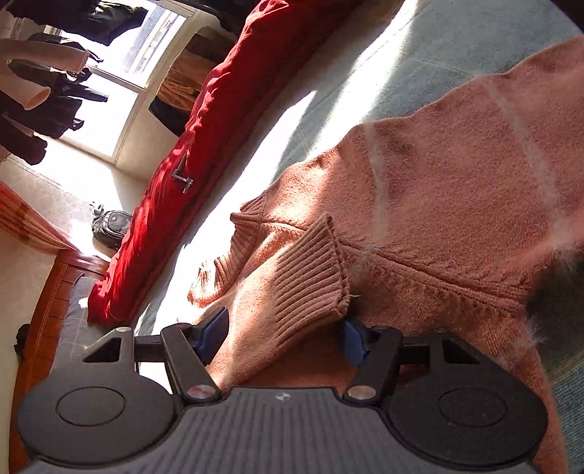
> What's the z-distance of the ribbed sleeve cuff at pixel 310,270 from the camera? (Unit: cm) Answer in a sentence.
In this image, the depth of the ribbed sleeve cuff at pixel 310,270 is roughly 16.9cm.
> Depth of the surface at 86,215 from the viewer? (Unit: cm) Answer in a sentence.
The surface at 86,215 has a depth from the camera of 171.3cm.
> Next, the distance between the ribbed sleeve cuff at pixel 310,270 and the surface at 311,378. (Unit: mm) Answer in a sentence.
The 3D distance between the ribbed sleeve cuff at pixel 310,270 and the surface at 311,378 comes to 67mm.
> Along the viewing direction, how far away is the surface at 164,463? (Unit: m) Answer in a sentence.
The surface at 164,463 appears at a camera distance of 0.035m.
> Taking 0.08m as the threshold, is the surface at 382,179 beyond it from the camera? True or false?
true
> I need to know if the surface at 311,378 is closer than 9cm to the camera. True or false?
false
